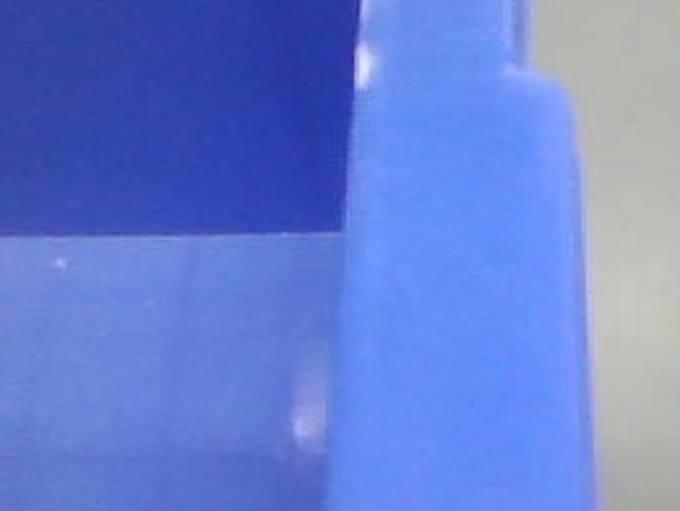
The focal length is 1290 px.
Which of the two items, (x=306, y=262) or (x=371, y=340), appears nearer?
(x=371, y=340)

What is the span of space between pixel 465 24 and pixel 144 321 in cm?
20.3

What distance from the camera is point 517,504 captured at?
10.4cm

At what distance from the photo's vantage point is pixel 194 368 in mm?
314

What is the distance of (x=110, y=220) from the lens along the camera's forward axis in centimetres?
32.1

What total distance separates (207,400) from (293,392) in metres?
0.020

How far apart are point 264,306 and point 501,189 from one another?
0.675 feet

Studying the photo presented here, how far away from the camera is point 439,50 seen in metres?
0.132

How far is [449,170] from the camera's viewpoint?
121 mm

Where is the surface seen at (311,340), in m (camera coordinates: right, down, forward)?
(-0.007, 0.021, 0.313)

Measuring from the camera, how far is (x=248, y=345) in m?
0.316

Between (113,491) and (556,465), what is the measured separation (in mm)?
207

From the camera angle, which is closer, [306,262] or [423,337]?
[423,337]

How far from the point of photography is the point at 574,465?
0.347 feet

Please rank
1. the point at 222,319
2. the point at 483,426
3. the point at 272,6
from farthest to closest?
the point at 222,319
the point at 272,6
the point at 483,426

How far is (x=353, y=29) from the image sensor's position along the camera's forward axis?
257 millimetres

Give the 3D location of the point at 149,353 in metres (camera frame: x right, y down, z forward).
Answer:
(-0.047, 0.024, 0.317)

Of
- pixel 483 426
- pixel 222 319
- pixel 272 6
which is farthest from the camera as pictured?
pixel 222 319

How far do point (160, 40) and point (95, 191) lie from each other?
0.055m

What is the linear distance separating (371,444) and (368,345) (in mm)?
10

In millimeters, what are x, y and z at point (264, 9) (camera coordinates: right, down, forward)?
(-15, -48, 260)

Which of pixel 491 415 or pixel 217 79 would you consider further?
pixel 217 79

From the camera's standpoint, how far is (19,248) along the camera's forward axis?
1.097 ft
